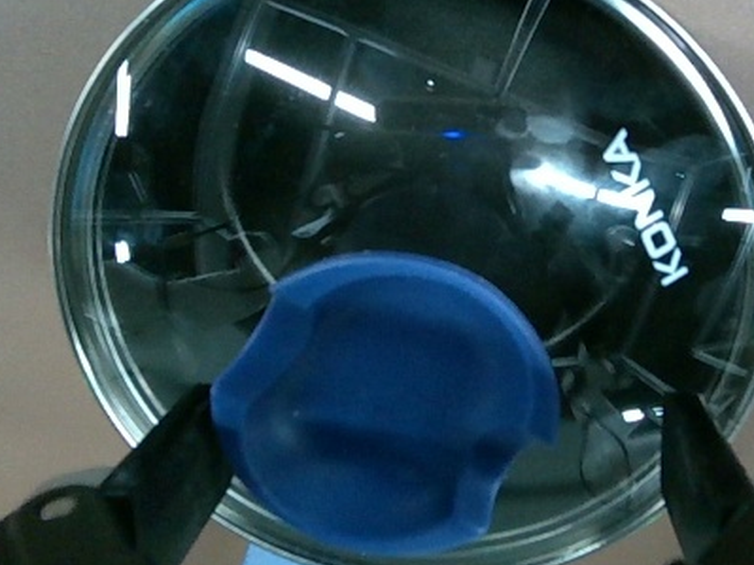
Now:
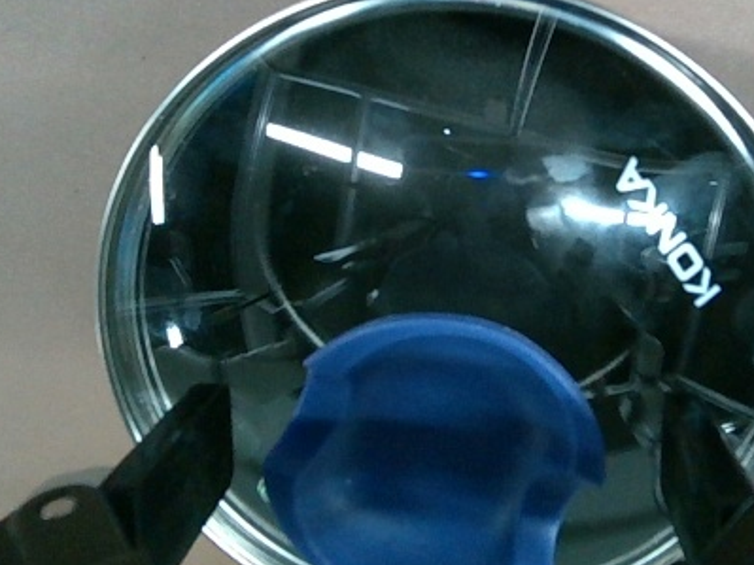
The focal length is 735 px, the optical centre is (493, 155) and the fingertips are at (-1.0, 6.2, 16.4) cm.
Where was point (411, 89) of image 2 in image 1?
[399, 35]
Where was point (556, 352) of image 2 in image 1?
[525, 309]
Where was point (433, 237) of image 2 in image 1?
[410, 182]
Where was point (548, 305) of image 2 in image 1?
[518, 264]
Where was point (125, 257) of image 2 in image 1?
[87, 165]
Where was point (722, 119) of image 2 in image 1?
[715, 106]
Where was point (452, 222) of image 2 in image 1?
[434, 168]
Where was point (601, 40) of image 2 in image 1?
[608, 8]
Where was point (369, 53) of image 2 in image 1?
out of view
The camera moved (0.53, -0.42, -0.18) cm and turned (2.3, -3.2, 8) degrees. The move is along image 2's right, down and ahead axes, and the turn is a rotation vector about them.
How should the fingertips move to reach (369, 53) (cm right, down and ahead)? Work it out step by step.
Match in image 1: out of view, so can't triangulate
Estimated depth ≈ 19.4 cm
Right of the camera = (x - centre x) * depth / focal length = (369 - 493) * 19.4 / 735 = -3.3 cm
Down from the camera = (y - centre y) * depth / focal length = (53 - 155) * 19.4 / 735 = -2.7 cm
From the fingertips = (right, down, depth) - fingertips = (-3.3, -2.7, 19.4) - (-1.0, 6.2, 16.4) = (-2.3, -8.9, 3.0) cm
Would the fingertips close on that exact spot? no
